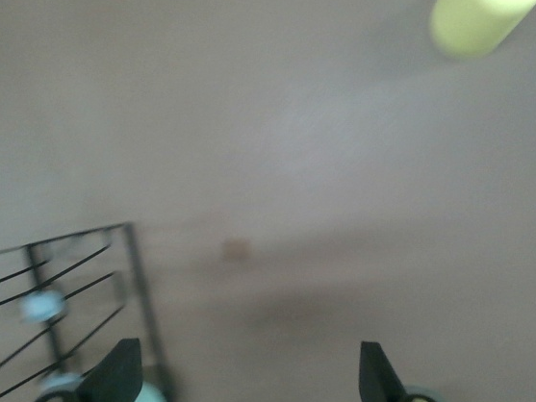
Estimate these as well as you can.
Prompt: Is the gripper more to the left than the holder near (65, 281) is? Format: JSON
Response: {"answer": false}

Prompt: how far is the yellow cup near (483, 11) in front of gripper along the direction its pointing
I need it in centimeters. Format: JSON
Response: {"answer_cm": 17.7}

Prompt: Where do I need to move, side to side and up and down, to be pointing at the yellow cup near (483, 11)? I need it in centimeters. Format: JSON Count right and down as positive.
Response: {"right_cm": 18.8, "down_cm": -21.5}

